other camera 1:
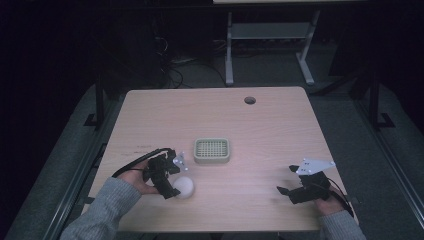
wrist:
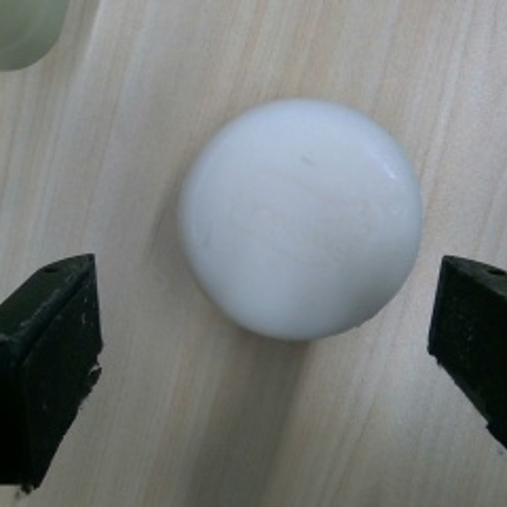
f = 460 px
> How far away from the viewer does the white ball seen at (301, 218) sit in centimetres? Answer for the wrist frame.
11.5 centimeters
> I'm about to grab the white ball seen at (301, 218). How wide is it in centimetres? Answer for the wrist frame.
6.1 centimeters
